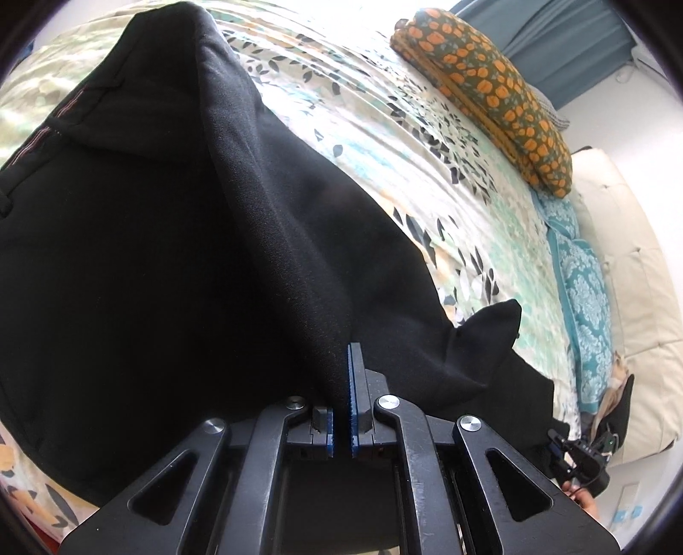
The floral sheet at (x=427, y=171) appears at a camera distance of 35.3 cm.
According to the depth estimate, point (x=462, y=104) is 71.7 cm from the camera.
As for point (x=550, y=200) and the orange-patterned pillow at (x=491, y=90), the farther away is point (x=550, y=200).
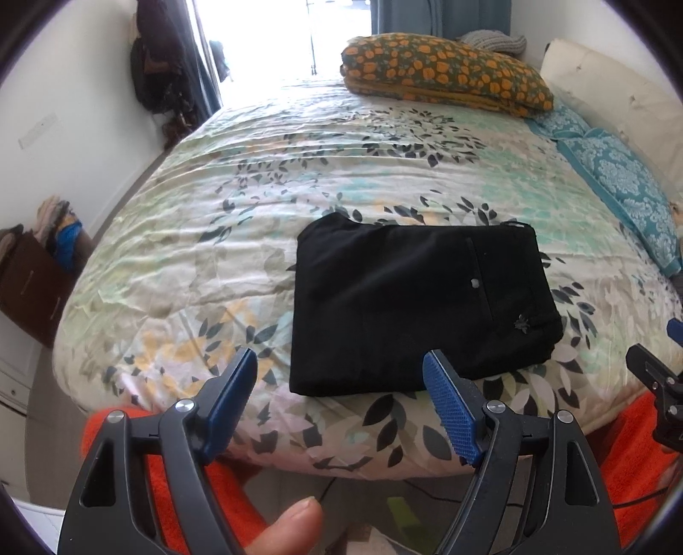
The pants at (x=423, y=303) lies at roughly 27.4 cm from the camera.
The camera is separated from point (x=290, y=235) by 41.4 cm.
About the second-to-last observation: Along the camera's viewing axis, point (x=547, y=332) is 45.2 cm out.
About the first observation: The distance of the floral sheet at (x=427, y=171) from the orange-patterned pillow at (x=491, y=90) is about 65.7 cm.
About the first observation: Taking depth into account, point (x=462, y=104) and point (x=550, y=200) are 58.5 cm apart.
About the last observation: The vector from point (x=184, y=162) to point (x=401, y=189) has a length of 64.9 cm.
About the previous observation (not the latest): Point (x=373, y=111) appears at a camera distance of 33.2 cm.
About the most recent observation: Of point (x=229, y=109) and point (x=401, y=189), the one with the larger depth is point (x=229, y=109).
